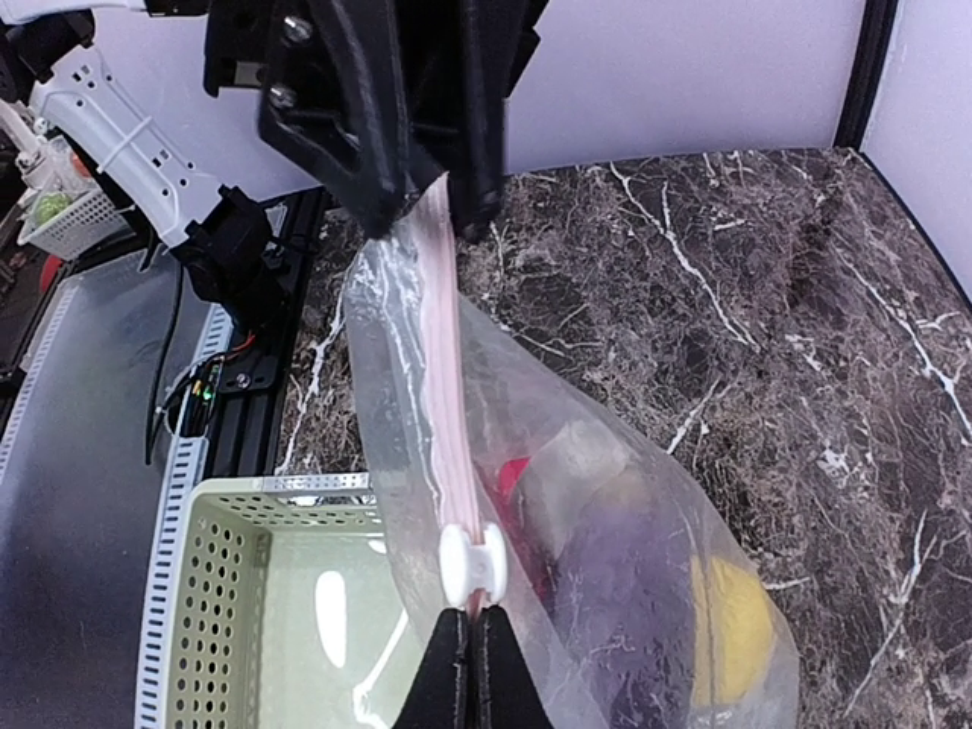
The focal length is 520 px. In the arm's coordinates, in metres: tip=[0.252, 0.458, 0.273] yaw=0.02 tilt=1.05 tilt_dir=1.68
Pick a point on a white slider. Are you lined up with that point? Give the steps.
White slider: at (471, 568)
Where the gripper would land if lowered vertically: (539, 662)
Gap right in the image ~ 0.002 m
Gap up in the image ~ 0.010 m
Image right, in the arm's axes = (cos(yaw), sin(yaw)) = (cos(0.02), sin(0.02)) = (1.000, 0.020)
Image up, in the arm's axes = (-sin(yaw), cos(yaw)) = (-0.020, 1.000)
Move = gap right * image right + gap up * image up = 0.002 * (1.000, 0.020) + 0.010 * (-0.020, 1.000) = (0.002, 0.010) m
Goal = tip + move = (0.252, 0.458) + (0.002, 0.010) = (0.254, 0.468) m
Length of the move = sqrt(0.002**2 + 0.010**2) = 0.010 m
Lined up (within 0.02 m)? 0.010 < 0.02, so yes
